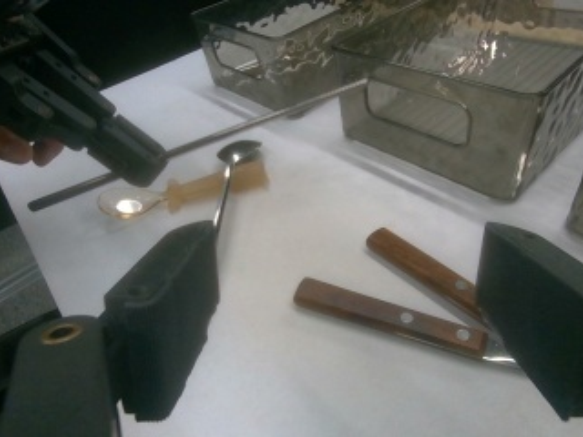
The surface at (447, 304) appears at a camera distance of 20.4 cm.
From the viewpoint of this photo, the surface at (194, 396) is 19.5 cm away.
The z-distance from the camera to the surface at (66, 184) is 35.9 cm.
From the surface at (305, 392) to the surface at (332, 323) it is 3.9 cm.
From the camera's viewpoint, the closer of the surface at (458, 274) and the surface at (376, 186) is the surface at (458, 274).
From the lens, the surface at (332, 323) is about 21.0 cm away.
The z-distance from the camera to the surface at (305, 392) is 18.6 cm.
